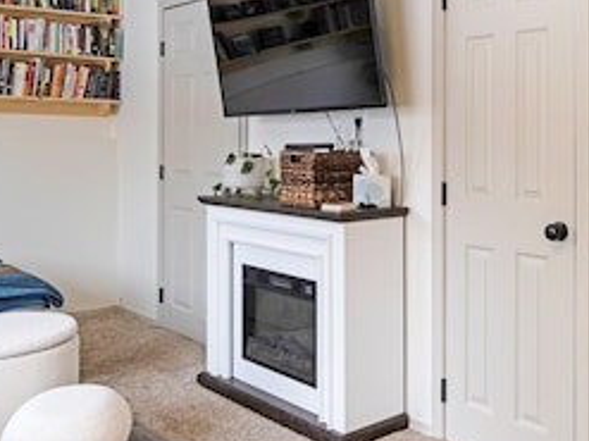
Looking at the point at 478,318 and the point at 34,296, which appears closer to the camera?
the point at 478,318

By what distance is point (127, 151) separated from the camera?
5.48m

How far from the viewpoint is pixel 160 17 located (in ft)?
16.5

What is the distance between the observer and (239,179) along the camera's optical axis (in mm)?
3962

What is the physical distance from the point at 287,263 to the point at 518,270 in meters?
1.08

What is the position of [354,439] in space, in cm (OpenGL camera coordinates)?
(25, -86, -303)

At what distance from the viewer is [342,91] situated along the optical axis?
125 inches

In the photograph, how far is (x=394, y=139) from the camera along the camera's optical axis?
3266mm

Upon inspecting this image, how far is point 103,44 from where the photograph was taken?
5.36m

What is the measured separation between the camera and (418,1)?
3064mm

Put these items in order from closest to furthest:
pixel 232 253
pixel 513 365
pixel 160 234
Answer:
1. pixel 513 365
2. pixel 232 253
3. pixel 160 234

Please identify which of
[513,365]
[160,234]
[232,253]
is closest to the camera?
[513,365]

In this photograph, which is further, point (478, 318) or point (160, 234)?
point (160, 234)

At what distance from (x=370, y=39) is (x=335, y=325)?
3.78 ft

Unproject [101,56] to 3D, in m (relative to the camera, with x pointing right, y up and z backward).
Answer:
(-1.25, 1.12, -5.34)

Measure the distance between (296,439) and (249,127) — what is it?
6.06 feet

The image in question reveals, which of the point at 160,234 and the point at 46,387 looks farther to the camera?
the point at 160,234

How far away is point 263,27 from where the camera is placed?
352 cm

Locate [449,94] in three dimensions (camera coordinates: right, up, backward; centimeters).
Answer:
(63, 51, -295)

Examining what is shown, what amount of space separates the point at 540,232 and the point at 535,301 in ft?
0.84

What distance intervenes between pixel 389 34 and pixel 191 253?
2.16 metres

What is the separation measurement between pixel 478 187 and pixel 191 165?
2.40 meters

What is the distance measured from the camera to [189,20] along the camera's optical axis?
4.77 metres
